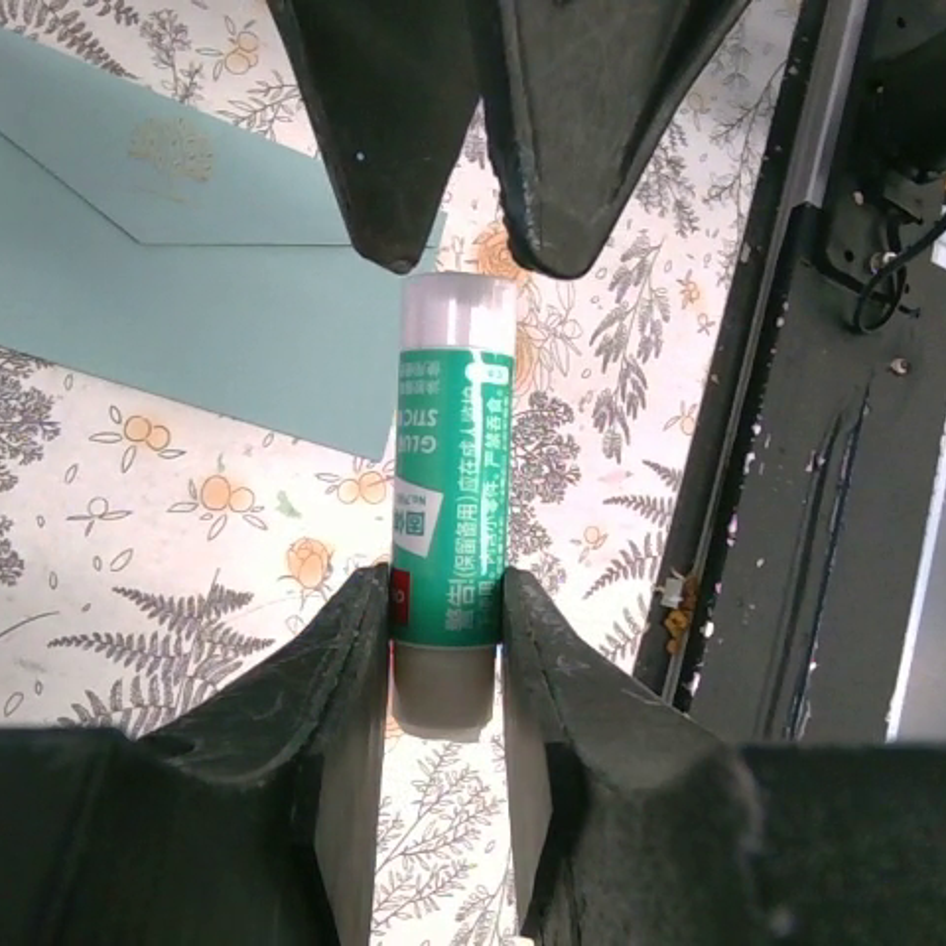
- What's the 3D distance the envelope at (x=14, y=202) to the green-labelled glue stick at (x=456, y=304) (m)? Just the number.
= 0.24
